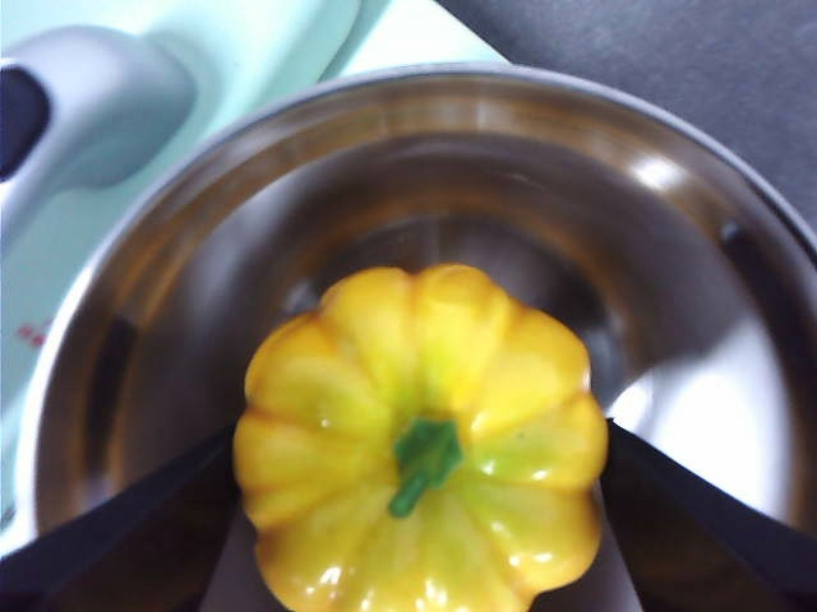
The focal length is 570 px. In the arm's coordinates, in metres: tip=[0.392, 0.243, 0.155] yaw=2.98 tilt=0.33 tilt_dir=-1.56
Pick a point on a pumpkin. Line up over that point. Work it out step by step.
Pumpkin: at (384, 358)
Going straight down, the gripper lands at: (423, 442)
Offset right in the picture ≈ -0.005 m
Offset up in the picture ≈ 0.020 m
Picture right, in the arm's axes = (cos(yaw), sin(yaw)) = (cos(2.98), sin(2.98)) = (-0.987, 0.161)
Picture up, in the arm's axes = (-sin(yaw), cos(yaw)) = (-0.161, -0.987)
Move = offset right × picture right + offset up × picture up = -0.005 × (-0.987, 0.161) + 0.020 × (-0.161, -0.987) = (0.002, -0.021) m
Goal = tip + move = (0.392, 0.243) + (0.002, -0.021) = (0.394, 0.222) m
Length of the move = √(0.002² + (-0.021)²) = 0.021 m
Lined up before moving (within 0.02 m)? 0.021 ≥ 0.02, so no
